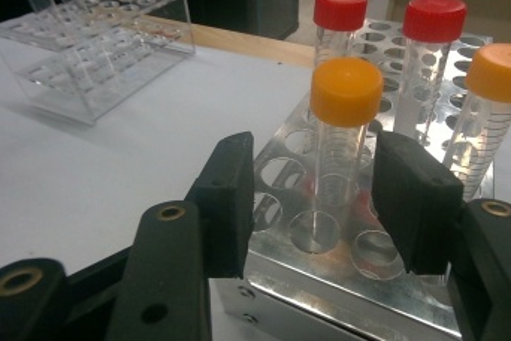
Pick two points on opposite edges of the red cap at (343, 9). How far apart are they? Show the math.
True span ≈ 2.0 cm
Edges: (316, 6), (365, 12)
Apparent span = √((365 - 316)² + (12 - 6)²) = 49 px
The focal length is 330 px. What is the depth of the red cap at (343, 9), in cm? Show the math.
Depth = focal length × true span / apparent span = 330 × 2.0 / 49 = 13.5 cm
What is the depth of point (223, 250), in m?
0.081
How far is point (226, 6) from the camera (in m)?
1.429
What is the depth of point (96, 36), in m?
0.263
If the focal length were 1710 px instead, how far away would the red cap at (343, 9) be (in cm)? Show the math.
Depth = focal length × true span / apparent span = 1710 × 2.0 / 49 = 69.8 cm
